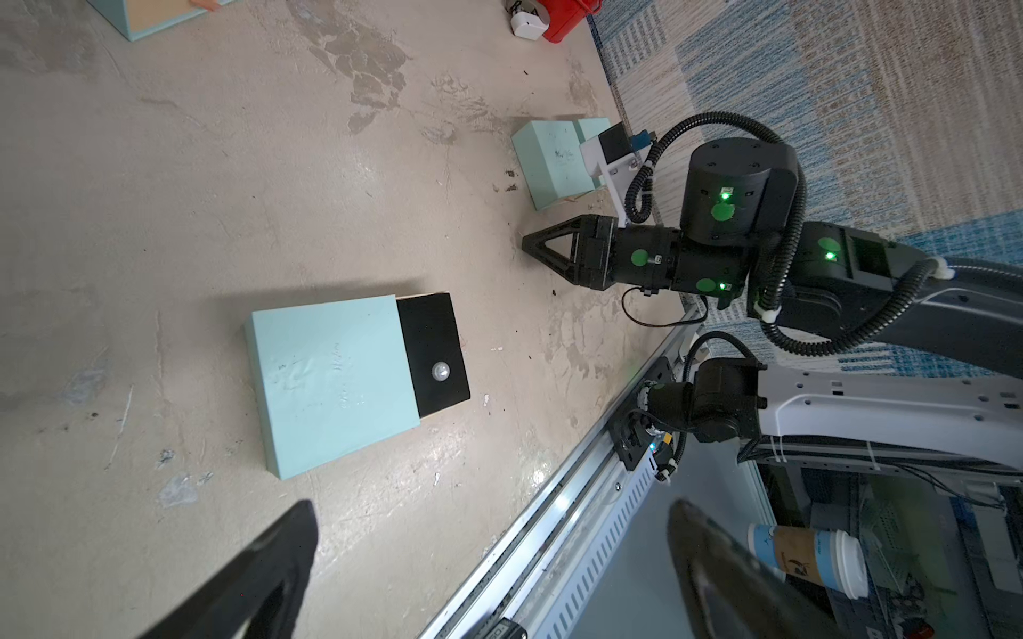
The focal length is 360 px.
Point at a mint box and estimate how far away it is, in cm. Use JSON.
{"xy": [331, 381], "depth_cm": 22.1}
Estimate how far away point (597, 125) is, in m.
0.498
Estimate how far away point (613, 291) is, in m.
0.510
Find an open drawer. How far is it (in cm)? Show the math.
Location: (429, 325)
Endpoints: (422, 295), (445, 408)
Apparent size = sqrt((445 - 422)^2 + (408 - 295)^2) = 115 px
Physical size ≈ 8.5 cm
Distance from the camera = focal length * physical size / apparent size = 360 * 8.5 / 115 = 26.6 cm
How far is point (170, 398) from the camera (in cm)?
19.9
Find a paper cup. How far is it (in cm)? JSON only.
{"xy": [802, 557], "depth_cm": 58.0}
